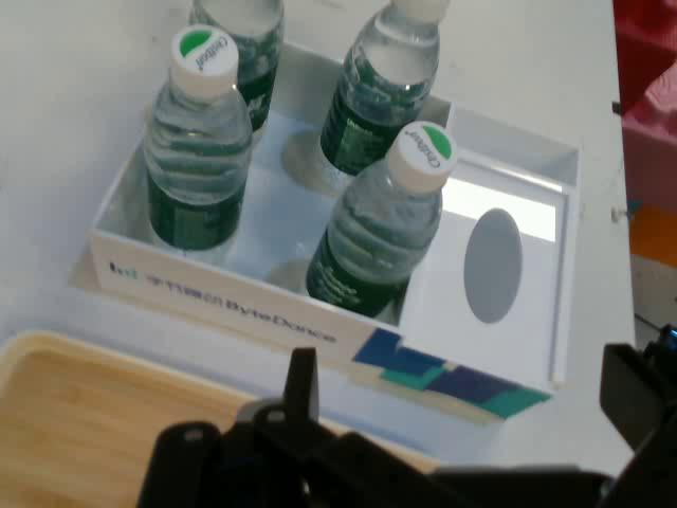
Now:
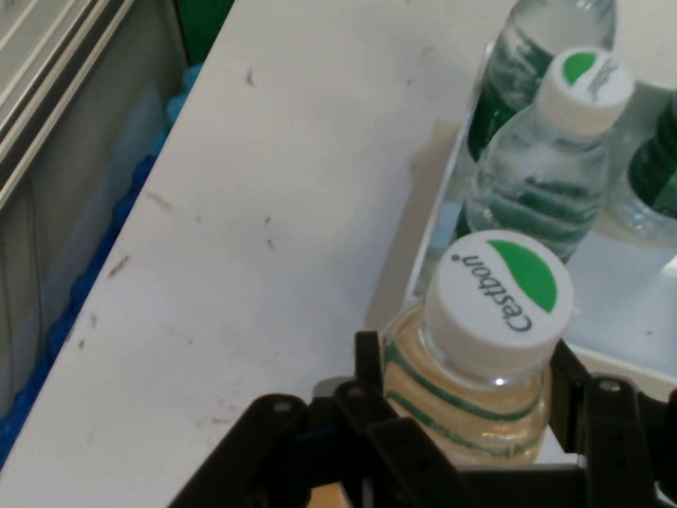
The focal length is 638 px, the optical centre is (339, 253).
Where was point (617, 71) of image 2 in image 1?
[225, 47]
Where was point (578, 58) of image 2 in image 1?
[194, 35]
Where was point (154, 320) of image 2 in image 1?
out of view
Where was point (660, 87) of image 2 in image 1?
[341, 65]
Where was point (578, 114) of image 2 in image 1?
[191, 80]
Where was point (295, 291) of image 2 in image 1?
[15, 227]
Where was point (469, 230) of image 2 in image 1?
[147, 173]
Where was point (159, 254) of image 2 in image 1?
out of view
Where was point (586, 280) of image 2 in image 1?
[285, 225]
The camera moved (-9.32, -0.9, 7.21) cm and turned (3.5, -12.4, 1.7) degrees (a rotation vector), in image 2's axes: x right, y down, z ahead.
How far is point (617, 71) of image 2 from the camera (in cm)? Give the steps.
In image 1: (225, 47)
Lens distortion: small
With the camera's turn undone = (225, 47) rotated by (-3.5, 12.4, -1.7) degrees = (360, 94)
Parallax in x = 360 - 617 = -257 px
Pixels from centre = 360 - 339 = 21 px
Depth = (focal length × move right - pixels from centre × move ahead) / parallax = (638 × (-9.32) - 21 × 7.21) / (-257) = (-5946.16 - 151.41) / (-257) = -6097.57 / (-257) = 23.7 cm
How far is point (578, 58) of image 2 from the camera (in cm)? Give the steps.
In image 1: (194, 35)
Lens distortion: small
With the camera's turn undone = (194, 35) rotated by (-3.5, 12.4, -1.7) degrees = (330, 85)
Parallax in x = 330 - 578 = -248 px
Pixels from centre = 330 - 339 = -9 px
Depth = (focal length × move right - pixels from centre × move ahead) / parallax = (638 × (-9.32) - (-9) × 7.21) / (-248) = (-5946.16 - (-64.89)) / (-248) = -5881.27 / (-248) = 23.7 cm
